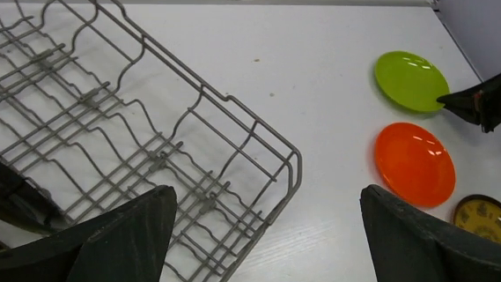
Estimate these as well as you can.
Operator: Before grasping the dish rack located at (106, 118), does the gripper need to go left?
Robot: Yep
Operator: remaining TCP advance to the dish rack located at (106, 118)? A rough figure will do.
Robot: 23 cm
